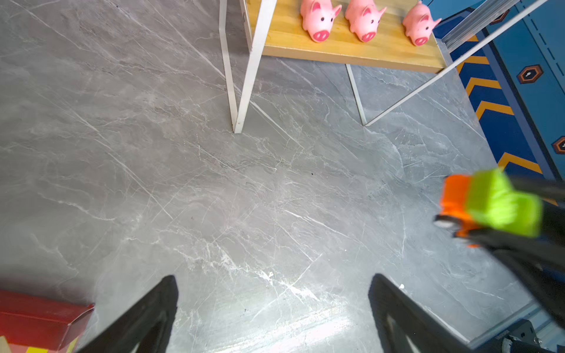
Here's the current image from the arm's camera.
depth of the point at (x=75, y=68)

approximately 28.0cm

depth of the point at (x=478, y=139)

approximately 56.4cm

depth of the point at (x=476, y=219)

approximately 10.1cm

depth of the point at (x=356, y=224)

approximately 35.9cm

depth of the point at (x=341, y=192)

approximately 36.7cm

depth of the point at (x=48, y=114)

approximately 25.6cm

